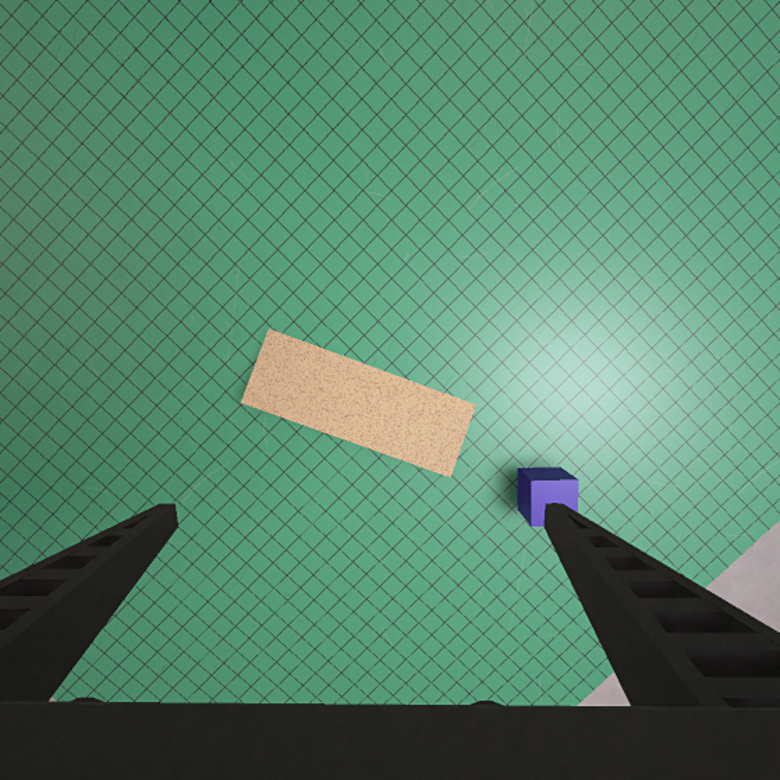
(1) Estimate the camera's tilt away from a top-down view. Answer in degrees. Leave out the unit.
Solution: 6
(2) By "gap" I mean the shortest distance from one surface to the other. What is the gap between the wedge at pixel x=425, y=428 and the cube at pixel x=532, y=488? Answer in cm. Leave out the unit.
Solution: 4
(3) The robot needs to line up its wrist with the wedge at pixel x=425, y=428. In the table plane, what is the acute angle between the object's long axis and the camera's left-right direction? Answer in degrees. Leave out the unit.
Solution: 20
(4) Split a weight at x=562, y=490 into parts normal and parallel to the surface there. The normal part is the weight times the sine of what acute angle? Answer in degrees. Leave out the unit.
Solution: 90
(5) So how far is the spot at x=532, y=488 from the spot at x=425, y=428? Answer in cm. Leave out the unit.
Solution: 8
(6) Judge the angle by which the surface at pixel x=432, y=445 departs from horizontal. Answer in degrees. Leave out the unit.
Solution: 8
